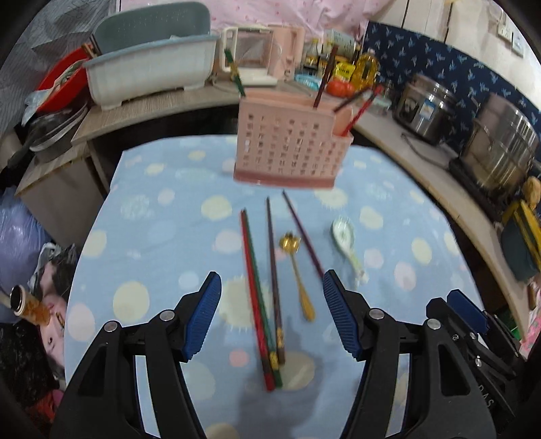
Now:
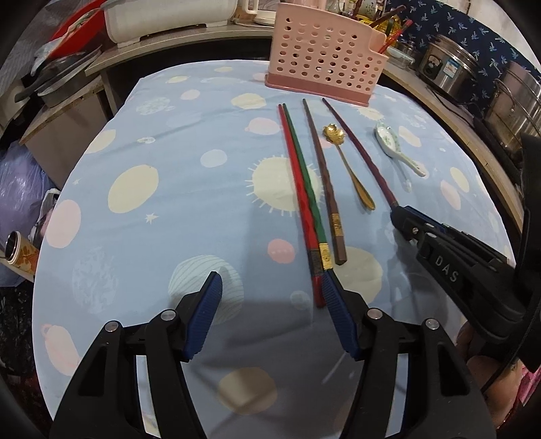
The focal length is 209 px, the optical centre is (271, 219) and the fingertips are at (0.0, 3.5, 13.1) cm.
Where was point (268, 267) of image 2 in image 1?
[229, 370]
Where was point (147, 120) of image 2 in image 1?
[131, 226]
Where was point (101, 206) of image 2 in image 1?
[108, 311]
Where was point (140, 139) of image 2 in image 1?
[128, 252]
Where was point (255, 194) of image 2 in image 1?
[220, 314]
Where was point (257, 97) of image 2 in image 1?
[224, 202]
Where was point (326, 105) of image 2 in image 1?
[287, 204]
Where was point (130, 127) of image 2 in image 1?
[117, 234]
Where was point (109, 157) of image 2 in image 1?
[105, 266]
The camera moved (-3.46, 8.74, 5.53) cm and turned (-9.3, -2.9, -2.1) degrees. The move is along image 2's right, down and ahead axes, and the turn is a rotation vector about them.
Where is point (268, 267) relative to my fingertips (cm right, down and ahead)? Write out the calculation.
Same point in image 1: (229, 370)
Lens distortion: too large to triangulate
Depth ≈ 13.6 cm
Right of the camera = (x − centre x) × depth ÷ focal length = (268 − 271) × 13.6 ÷ 209 = -0.2 cm
Down from the camera = (y − centre y) × depth ÷ focal length = (267 − 219) × 13.6 ÷ 209 = 3.1 cm
Offset = (right, down, depth) − fingertips = (-0.2, 3.1, 13.6) − (0.0, 3.5, 13.1) = (-0.2, -0.4, 0.5) cm
Between the fingers? maybe
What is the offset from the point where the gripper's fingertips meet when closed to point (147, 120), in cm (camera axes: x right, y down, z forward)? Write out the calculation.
Same point in image 1: (131, 226)
Lens distortion: too large to triangulate
Depth ≈ 20.7 cm
Right of the camera ≈ -15.5 cm
Down from the camera ≈ -12.5 cm
Offset = (right, down, depth) − fingertips = (-15.5, -12.5, 20.7) − (0.0, 3.5, 13.1) = (-15.5, -16.0, 7.6) cm
Between the fingers? no
